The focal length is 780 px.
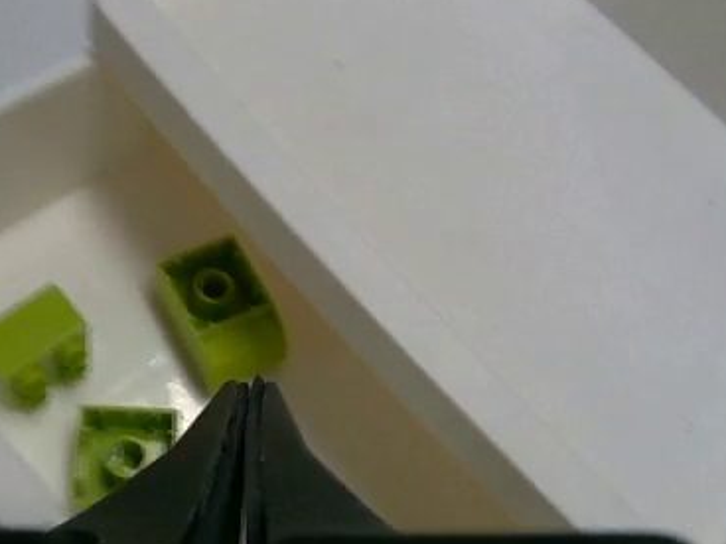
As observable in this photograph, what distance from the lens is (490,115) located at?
0.903 ft

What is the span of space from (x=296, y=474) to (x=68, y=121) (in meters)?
0.200

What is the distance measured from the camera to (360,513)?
0.084 m

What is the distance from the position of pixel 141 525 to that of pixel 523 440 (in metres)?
0.143

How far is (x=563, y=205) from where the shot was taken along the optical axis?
10.45 inches

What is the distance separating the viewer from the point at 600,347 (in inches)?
9.49

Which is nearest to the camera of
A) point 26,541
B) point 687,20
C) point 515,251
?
point 26,541

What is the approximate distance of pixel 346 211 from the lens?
23.5 cm

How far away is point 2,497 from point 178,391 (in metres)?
0.096

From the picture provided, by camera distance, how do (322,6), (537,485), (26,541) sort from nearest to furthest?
(26,541), (537,485), (322,6)

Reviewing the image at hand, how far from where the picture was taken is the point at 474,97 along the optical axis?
27.7 cm

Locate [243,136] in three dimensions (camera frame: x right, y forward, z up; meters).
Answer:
(-0.035, 0.223, 0.039)

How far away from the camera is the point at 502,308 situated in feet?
0.776

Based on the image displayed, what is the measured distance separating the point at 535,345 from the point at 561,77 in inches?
4.52

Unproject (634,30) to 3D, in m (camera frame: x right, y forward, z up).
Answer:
(0.106, 0.321, 0.095)

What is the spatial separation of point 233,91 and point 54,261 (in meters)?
0.097

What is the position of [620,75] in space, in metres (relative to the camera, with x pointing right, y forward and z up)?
(0.097, 0.309, 0.074)

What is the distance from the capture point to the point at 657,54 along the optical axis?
0.320 m

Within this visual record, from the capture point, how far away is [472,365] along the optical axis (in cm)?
20.9

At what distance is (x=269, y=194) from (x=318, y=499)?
13.9 centimetres

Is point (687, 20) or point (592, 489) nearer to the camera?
point (592, 489)

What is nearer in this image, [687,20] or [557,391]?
[557,391]

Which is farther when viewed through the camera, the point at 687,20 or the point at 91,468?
the point at 687,20
